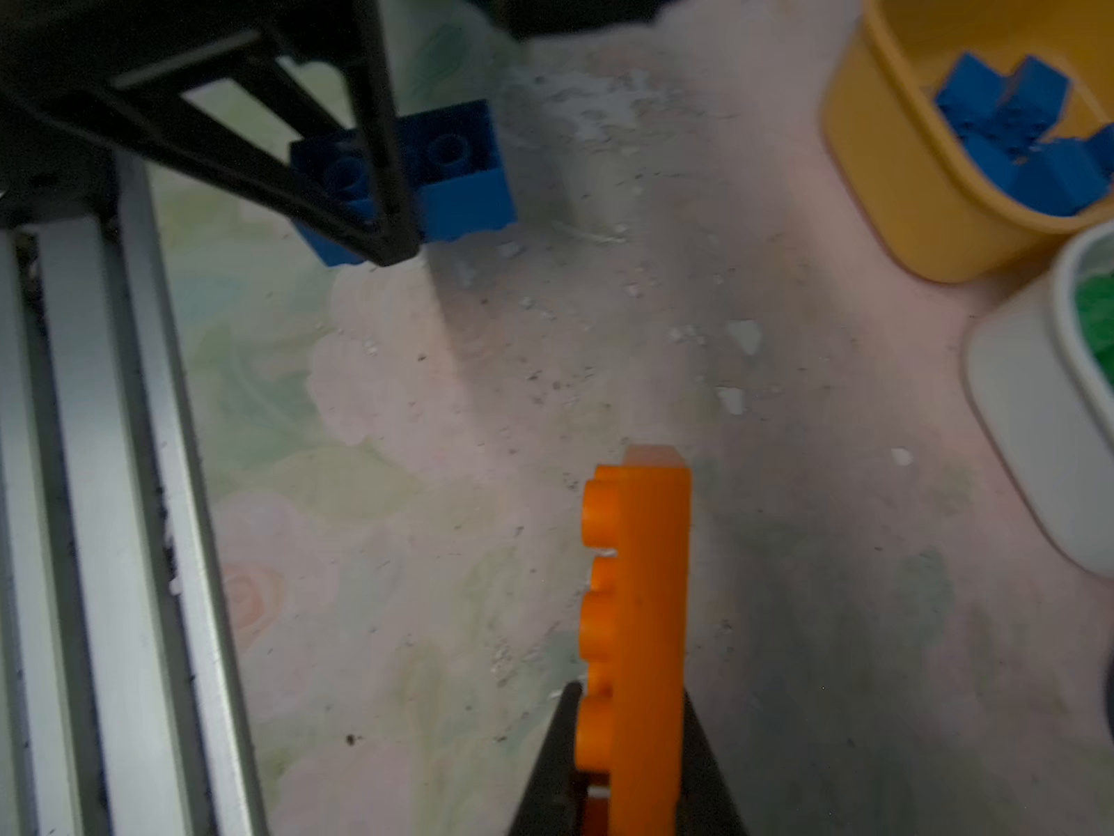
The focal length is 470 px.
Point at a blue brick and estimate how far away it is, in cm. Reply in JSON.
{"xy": [966, 97], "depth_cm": 26.7}
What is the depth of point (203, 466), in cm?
18.9
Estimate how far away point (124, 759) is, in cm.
16.2
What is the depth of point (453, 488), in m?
0.203
